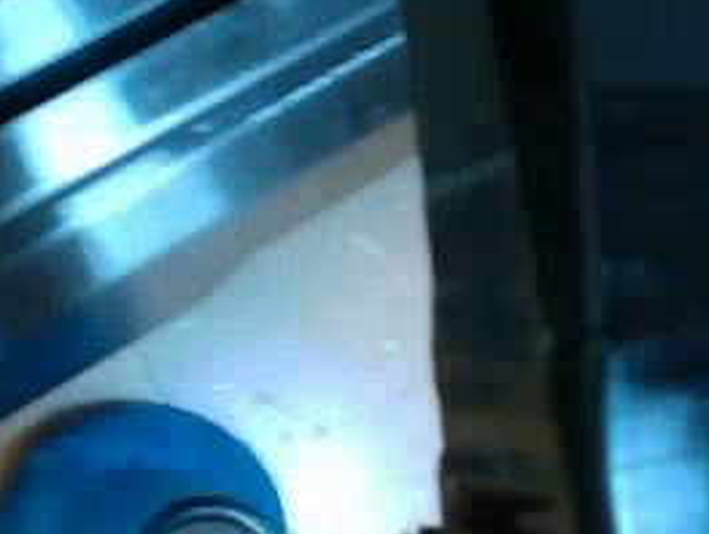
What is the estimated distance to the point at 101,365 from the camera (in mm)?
276

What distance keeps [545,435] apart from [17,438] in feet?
0.610

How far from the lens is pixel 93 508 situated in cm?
25.5

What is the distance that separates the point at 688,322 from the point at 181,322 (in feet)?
0.639

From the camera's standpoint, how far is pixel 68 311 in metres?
0.225

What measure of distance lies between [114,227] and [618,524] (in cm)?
14.3

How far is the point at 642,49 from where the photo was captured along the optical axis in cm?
9.5

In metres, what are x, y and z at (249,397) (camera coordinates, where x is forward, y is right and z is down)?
(0.283, -0.018, 0.023)

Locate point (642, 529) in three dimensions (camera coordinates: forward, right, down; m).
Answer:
(0.091, 0.016, 0.015)

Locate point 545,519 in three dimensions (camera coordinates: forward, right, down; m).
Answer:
(0.097, 0.011, 0.015)

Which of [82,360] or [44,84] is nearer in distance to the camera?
[44,84]

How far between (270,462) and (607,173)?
0.642ft

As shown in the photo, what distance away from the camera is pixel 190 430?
10.80 inches

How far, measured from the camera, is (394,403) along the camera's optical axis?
29.1cm

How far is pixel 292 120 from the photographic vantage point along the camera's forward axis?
233 millimetres

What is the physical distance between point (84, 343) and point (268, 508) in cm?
4.7

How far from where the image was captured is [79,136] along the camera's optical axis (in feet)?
0.728

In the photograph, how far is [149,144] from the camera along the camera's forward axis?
8.86 inches

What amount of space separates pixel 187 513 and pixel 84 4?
0.258 ft
